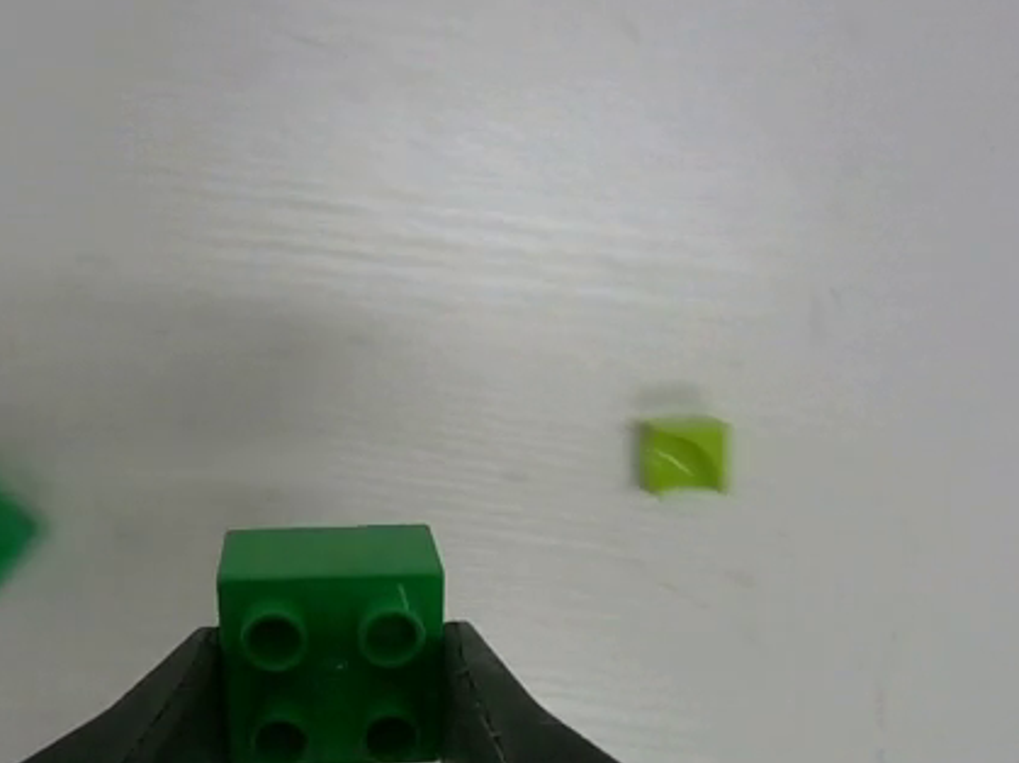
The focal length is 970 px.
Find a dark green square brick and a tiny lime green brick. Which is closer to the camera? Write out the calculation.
Dark green square brick: pixel (331, 611), depth ≈ 13.2 cm
Tiny lime green brick: pixel (684, 453), depth ≈ 21.4 cm
Depths: 13.2 < 21.4
Closer to the camera: dark green square brick
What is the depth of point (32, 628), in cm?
21.7
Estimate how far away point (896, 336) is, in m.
0.21
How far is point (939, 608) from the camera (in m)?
0.23
